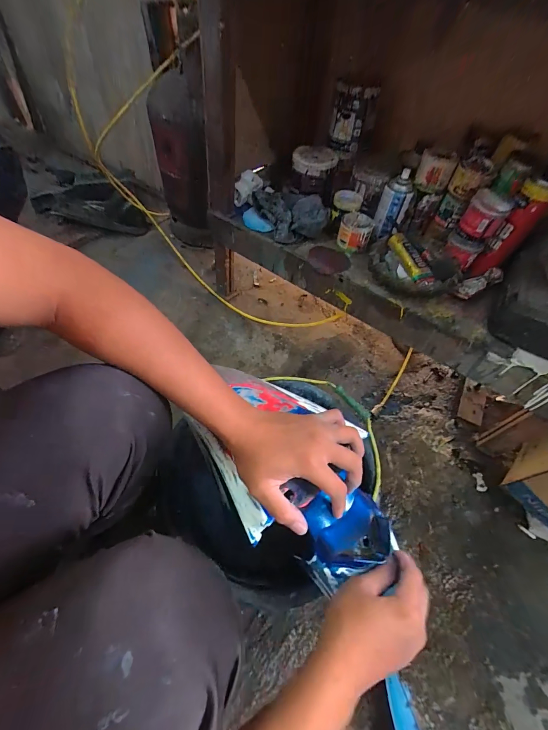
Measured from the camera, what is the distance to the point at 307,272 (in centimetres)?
70.6

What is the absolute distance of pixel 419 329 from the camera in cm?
63.3

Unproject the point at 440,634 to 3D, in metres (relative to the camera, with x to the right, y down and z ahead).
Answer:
(0.303, 0.491, 0.561)

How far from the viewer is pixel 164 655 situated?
18.4cm

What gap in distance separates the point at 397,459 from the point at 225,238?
27.68 inches

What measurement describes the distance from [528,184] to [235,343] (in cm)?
73.9

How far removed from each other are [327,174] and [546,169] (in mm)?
413

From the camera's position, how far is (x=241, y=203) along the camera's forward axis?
2.519 ft

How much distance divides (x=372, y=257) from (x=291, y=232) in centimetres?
19.3

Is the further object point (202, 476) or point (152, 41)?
point (152, 41)

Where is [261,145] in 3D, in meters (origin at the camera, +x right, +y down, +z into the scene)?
(-0.032, -0.576, 0.812)

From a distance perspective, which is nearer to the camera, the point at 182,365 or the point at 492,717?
the point at 182,365

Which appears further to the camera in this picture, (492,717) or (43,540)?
(492,717)

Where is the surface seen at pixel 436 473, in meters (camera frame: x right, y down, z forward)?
(0.386, 0.258, 0.734)

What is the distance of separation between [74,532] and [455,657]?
0.67 metres

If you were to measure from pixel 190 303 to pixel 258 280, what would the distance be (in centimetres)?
25.9

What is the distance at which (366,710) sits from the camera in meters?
0.50

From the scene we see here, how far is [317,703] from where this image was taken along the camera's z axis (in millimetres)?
251

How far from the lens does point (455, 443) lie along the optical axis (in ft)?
2.57

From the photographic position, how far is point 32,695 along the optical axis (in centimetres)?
16.6

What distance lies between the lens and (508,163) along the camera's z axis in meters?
0.60

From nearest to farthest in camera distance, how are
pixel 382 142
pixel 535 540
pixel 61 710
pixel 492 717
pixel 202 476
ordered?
pixel 61 710 → pixel 202 476 → pixel 492 717 → pixel 535 540 → pixel 382 142

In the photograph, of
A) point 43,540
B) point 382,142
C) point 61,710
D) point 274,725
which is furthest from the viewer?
point 382,142
